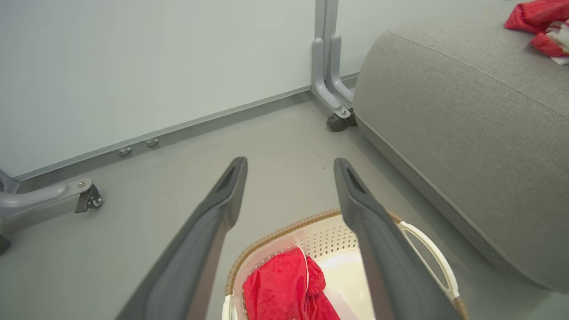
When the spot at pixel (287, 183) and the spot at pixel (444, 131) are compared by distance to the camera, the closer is the spot at pixel (444, 131).
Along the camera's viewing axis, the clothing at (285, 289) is 13.2 in out.
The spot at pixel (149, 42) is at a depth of 19.8 in.
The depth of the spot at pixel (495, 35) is 13.9 in.
